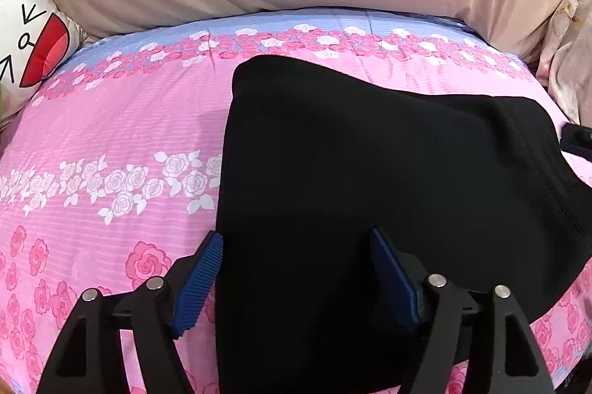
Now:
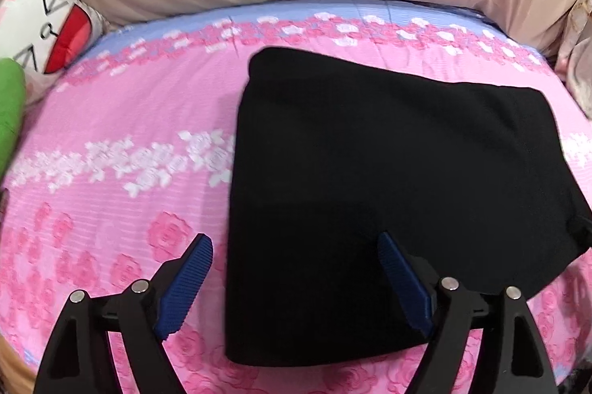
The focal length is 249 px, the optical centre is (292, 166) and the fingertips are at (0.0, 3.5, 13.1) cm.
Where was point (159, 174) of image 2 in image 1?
[134, 199]
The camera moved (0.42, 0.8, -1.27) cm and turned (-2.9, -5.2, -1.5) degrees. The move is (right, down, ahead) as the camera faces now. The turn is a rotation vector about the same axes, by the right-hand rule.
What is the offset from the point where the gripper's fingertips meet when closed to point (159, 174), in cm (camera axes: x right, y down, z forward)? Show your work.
Match in image 1: (134, 199)
Lens distortion: too large to triangulate
Depth ≈ 19.7 cm
Right of the camera ≈ -11.8 cm
Down from the camera ≈ 0.7 cm
Offset = (right, down, depth) - fingertips = (-11.8, 0.7, 19.7) - (0.0, 3.5, 13.1) = (-11.8, -2.8, 6.6) cm
Between the fingers? no
